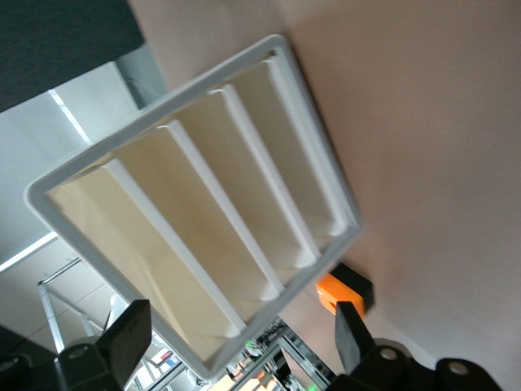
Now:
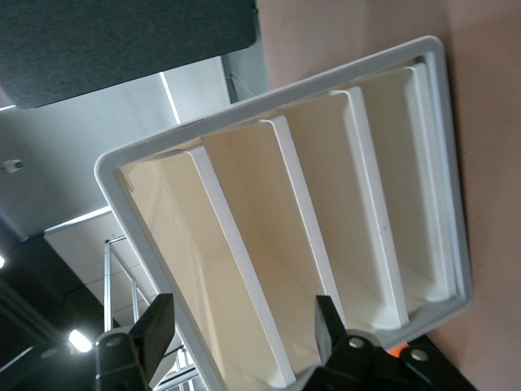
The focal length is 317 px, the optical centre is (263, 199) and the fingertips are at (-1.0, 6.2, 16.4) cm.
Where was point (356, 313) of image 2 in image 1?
[282, 260]
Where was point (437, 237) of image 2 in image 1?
[325, 185]
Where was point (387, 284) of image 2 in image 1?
[297, 231]
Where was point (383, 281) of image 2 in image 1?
[295, 230]
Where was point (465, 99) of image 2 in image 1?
[313, 77]
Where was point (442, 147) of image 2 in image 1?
[308, 116]
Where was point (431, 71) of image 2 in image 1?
[283, 60]
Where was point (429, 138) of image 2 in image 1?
[296, 111]
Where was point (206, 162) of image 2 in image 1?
[123, 172]
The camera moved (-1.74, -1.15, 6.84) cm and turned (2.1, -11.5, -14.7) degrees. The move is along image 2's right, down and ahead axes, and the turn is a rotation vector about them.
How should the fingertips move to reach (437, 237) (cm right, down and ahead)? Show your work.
Match in image 1: (325, 185)
Lens distortion: small
With the camera's turn undone = (325, 185) rotated by (-2.1, 11.5, 14.7) degrees = (394, 222)
Parallax in x = 394 − 437 = -43 px
Pixels from centre = 394 − 263 = 131 px
Depth = (focal length × move right − pixels from centre × move ahead) ÷ parallax = (317 × (-1.74) − 131 × 6.84) ÷ (-43) = (-551.58 − 896.04) ÷ (-43) = -1447.62 ÷ (-43) = 33.7 cm
Right of the camera ≈ 18.8 cm
Down from the camera ≈ 4.1 cm
From the fingertips = (right, down, depth) − fingertips = (18.8, 4.1, 33.7) − (-1.0, 6.2, 16.4) = (19.8, -2.1, 17.3) cm
Between the fingers? no
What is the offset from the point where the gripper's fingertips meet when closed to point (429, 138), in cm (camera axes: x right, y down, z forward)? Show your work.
Match in image 1: (296, 111)
Lens distortion: small
With the camera's turn undone = (296, 111) rotated by (-2.1, 11.5, 14.7) degrees = (382, 139)
Parallax in x = 382 − 429 = -47 px
Pixels from centre = 382 − 263 = 119 px
Depth = (focal length × move right − pixels from centre × move ahead) ÷ parallax = (317 × (-1.74) − 119 × 6.84) ÷ (-47) = (-551.58 − 813.96) ÷ (-47) = -1365.54 ÷ (-47) = 29.1 cm
Right of the camera ≈ 15.4 cm
Down from the camera ≈ -5.7 cm
From the fingertips = (right, down, depth) − fingertips = (15.4, -5.7, 29.1) − (-1.0, 6.2, 16.4) = (16.4, -11.9, 12.7) cm
Between the fingers? no
